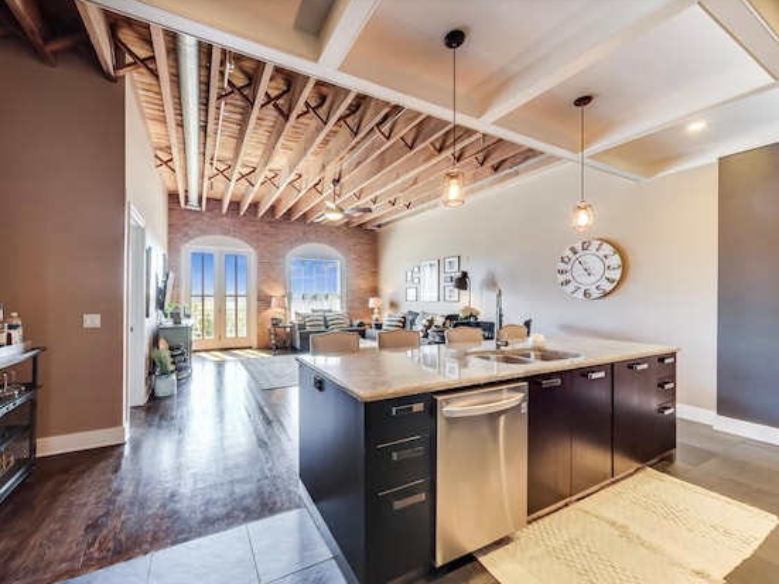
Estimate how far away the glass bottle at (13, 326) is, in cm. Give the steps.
Opposite edges: (12, 312), (15, 345)
Physical size ≈ 23.1 cm
Apparent size = √((15 - 12)² + (345 - 312)²) = 33 px
Focal length ≈ 350 px
Depth = focal length · physical size / apparent size = 350 · 23.1 / 33 = 245.0 cm
